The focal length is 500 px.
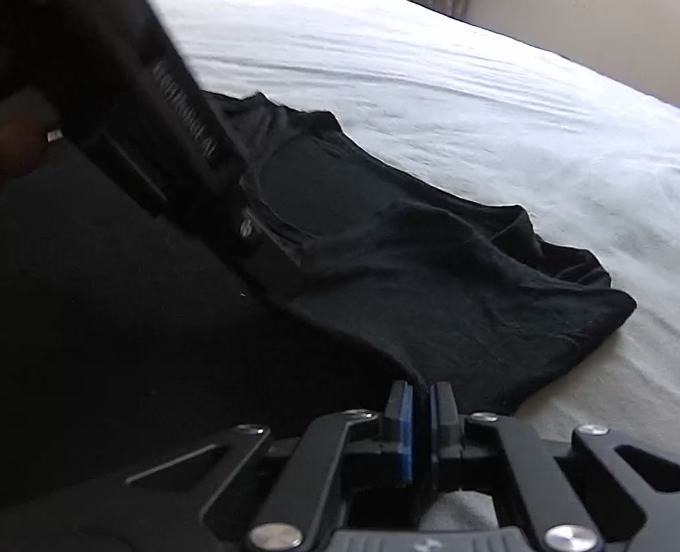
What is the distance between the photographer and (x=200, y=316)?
212mm

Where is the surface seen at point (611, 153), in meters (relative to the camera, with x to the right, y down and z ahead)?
(0.316, -0.146, 0.518)

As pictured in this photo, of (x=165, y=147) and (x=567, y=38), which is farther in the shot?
(x=567, y=38)

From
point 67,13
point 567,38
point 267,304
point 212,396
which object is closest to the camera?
point 67,13

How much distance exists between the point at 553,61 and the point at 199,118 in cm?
118.2

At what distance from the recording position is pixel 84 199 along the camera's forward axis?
270 mm

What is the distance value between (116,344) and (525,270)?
0.205 metres

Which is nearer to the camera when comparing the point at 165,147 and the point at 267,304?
the point at 165,147

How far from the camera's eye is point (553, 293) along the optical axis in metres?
0.242

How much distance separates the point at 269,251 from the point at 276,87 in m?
0.363

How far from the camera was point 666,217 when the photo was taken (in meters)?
0.383

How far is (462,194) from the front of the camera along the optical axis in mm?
351

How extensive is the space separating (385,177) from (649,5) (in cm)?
221.2

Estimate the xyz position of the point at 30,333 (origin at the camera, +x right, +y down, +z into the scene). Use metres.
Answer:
(-0.134, 0.024, 0.185)

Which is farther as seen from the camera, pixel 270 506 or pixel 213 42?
pixel 213 42

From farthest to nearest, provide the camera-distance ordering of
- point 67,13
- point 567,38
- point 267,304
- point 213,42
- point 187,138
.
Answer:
1. point 567,38
2. point 213,42
3. point 267,304
4. point 187,138
5. point 67,13

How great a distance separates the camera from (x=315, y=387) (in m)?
0.173

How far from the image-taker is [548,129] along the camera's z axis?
0.552m

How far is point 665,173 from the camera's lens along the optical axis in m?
0.498

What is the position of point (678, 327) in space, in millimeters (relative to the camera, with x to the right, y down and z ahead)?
(197, 32, 247)

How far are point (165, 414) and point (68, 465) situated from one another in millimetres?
40

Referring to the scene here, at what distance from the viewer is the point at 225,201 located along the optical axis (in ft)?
0.546

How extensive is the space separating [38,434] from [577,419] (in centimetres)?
21.0
